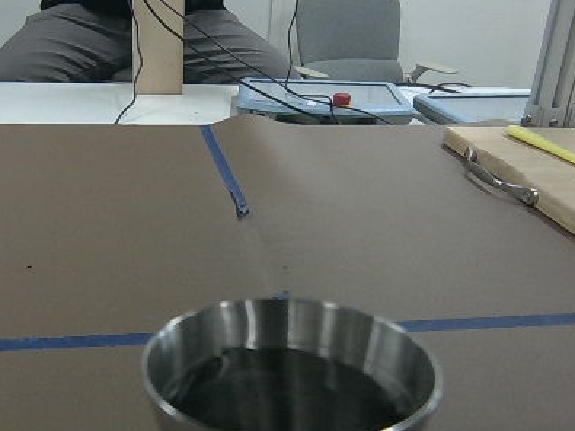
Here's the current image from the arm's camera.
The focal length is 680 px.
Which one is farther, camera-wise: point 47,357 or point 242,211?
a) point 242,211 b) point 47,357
a

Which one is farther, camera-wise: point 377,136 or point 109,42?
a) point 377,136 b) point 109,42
b

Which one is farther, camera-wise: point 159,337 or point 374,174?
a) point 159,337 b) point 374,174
b

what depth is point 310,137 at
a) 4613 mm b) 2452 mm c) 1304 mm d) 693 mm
d

